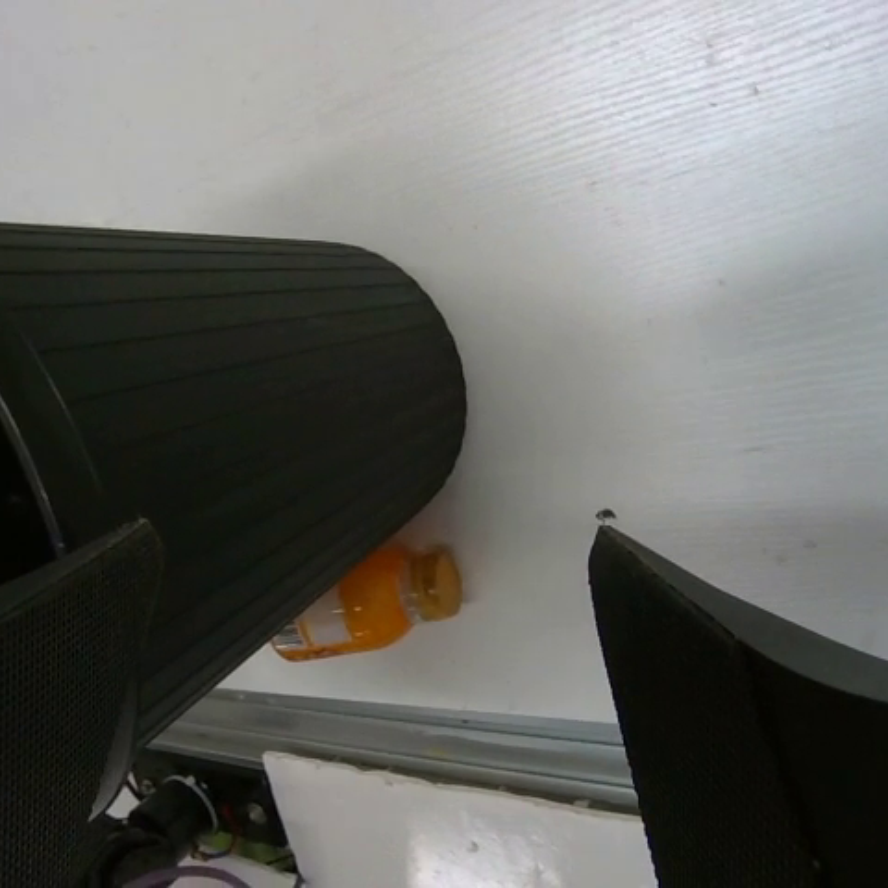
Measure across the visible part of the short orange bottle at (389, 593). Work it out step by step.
Physical size ≈ 12.6 cm
Opposite edges: (274, 646), (458, 562)
Size in the image = sqrt((458 - 274)^2 + (646 - 562)^2) = 202 px
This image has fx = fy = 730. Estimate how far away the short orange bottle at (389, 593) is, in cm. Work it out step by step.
Depth = focal length * physical size / size in the image = 730 * 12.6 / 202 = 45.5 cm
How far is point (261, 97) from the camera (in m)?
0.43
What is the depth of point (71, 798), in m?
0.11
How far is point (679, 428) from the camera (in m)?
0.36
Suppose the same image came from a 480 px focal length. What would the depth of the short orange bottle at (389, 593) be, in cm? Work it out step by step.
Depth = focal length * physical size / size in the image = 480 * 12.6 / 202 = 29.9 cm
